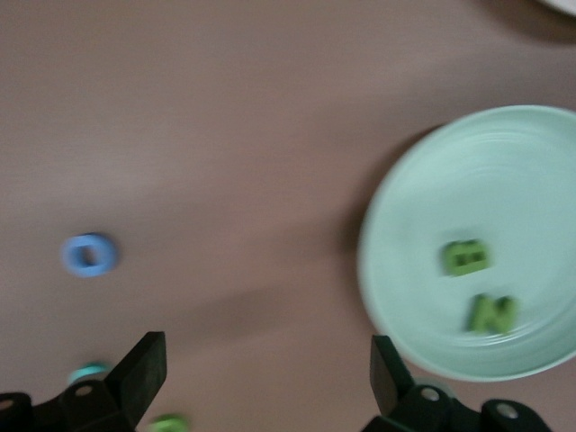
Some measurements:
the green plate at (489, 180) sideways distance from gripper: Right by 148 mm.
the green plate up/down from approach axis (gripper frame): Up by 83 mm.
